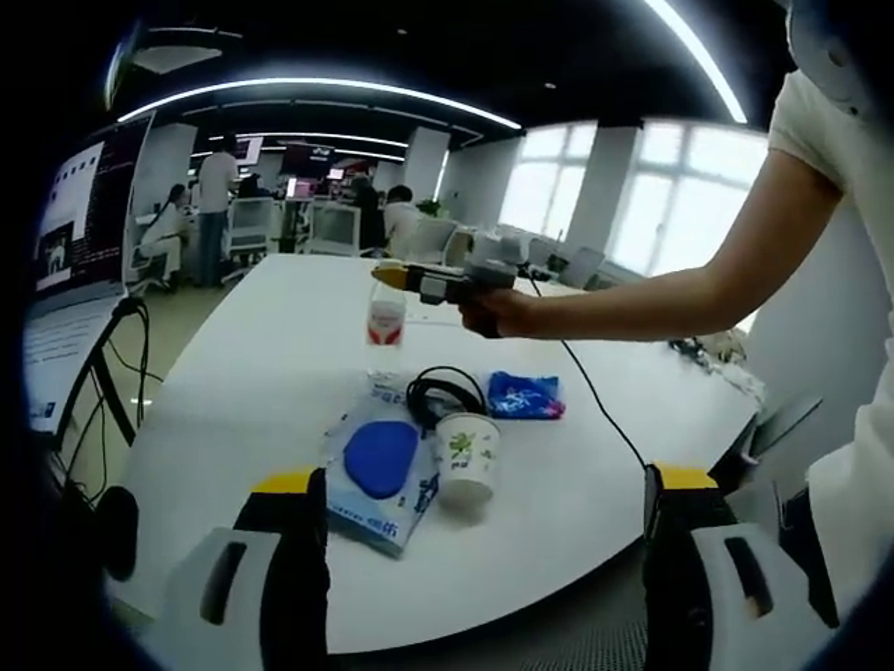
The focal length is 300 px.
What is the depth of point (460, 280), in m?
0.368
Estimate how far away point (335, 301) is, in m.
0.648
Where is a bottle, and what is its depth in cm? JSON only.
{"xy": [386, 325], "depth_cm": 37.9}
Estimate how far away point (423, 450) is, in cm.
32.1
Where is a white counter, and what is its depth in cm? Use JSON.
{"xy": [252, 378], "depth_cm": 33.8}
